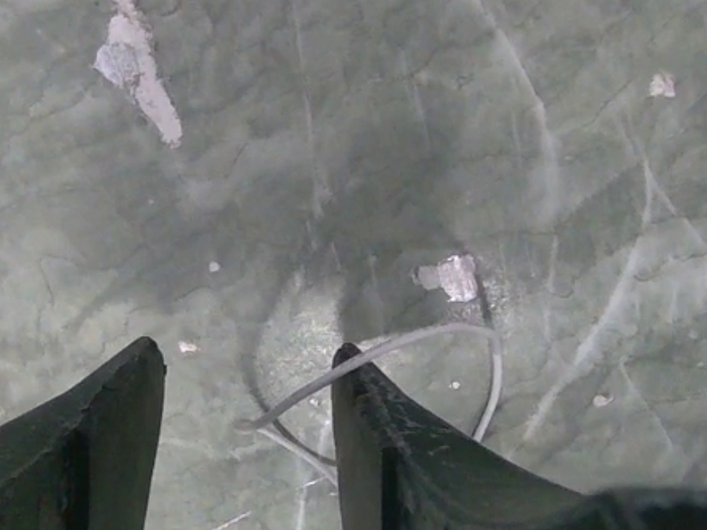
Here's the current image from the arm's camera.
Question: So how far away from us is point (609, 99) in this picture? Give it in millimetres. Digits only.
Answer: 134

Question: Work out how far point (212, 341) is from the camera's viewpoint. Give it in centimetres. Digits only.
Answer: 16.0

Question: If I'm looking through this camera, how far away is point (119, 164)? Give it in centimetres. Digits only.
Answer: 14.2

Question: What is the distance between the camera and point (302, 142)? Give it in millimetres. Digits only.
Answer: 139

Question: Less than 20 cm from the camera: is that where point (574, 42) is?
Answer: Yes.

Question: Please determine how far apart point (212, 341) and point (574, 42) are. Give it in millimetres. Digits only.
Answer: 99

